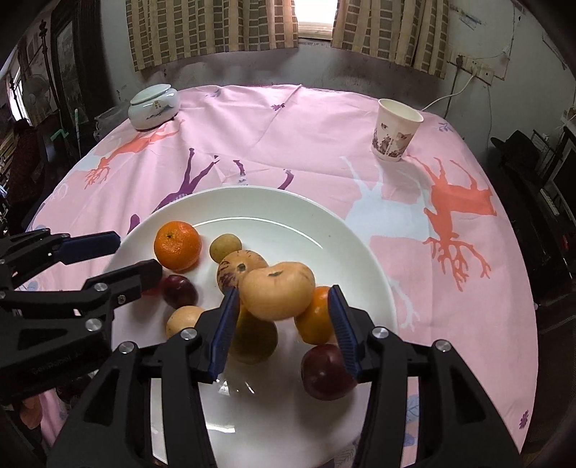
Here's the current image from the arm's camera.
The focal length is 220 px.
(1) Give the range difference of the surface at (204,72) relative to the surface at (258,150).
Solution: roughly 54.2 centimetres
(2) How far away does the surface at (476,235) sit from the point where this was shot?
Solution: roughly 20.7 centimetres
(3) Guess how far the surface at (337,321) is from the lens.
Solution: roughly 9.5 centimetres
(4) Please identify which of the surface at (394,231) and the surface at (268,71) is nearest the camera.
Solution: the surface at (394,231)
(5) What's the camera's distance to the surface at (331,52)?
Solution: roughly 69.0 centimetres
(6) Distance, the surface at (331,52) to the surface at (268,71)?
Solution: roughly 31.0 centimetres
